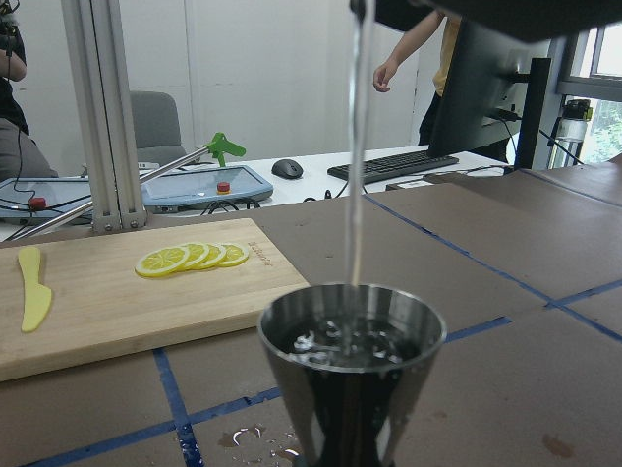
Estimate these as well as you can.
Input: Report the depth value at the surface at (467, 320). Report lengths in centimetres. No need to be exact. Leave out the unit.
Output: 45
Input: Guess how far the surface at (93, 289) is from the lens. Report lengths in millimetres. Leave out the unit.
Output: 453
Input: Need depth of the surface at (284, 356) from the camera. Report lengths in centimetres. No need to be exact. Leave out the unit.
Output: 12
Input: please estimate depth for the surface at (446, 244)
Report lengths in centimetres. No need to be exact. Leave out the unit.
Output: 63
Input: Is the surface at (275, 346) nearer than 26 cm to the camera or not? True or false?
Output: true
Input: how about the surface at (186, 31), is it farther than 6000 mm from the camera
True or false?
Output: false
